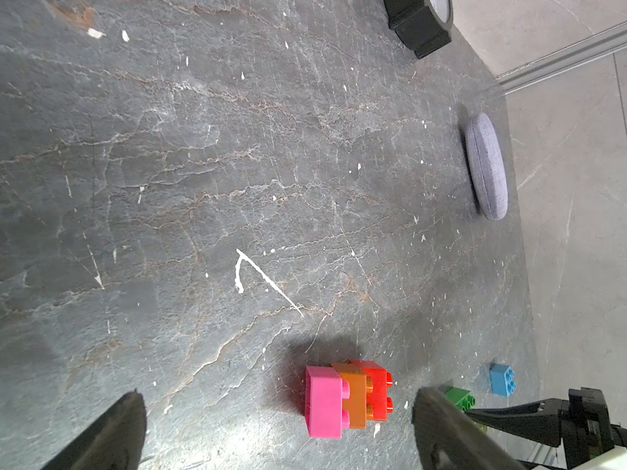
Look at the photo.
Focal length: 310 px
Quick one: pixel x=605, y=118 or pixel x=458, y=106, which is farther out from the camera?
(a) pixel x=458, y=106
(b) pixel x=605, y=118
b
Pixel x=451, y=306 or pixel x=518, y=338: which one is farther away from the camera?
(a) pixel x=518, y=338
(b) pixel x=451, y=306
a
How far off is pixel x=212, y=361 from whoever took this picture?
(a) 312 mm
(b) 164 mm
b
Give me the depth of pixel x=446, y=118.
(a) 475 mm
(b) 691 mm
a
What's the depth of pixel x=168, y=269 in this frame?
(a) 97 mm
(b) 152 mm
b
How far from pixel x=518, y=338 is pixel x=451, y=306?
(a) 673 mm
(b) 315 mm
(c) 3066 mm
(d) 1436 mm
b
